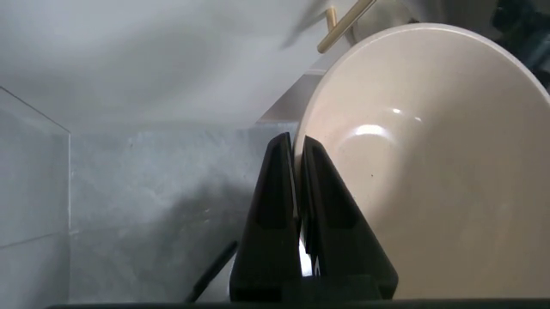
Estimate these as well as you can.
The camera depth at point (x=73, y=137) is 68.0cm.
The estimated distance from point (x=198, y=287) to point (x=172, y=233) is 22.0cm.
The estimated depth of point (x=172, y=233) from the camera is 73.2cm.
The camera depth at point (x=198, y=287) is 55.6cm.
In the depth comparison of point (x=161, y=75) and point (x=181, y=122), the closer one is point (x=161, y=75).
The camera sees point (x=162, y=159) at a depth of 74.8cm.
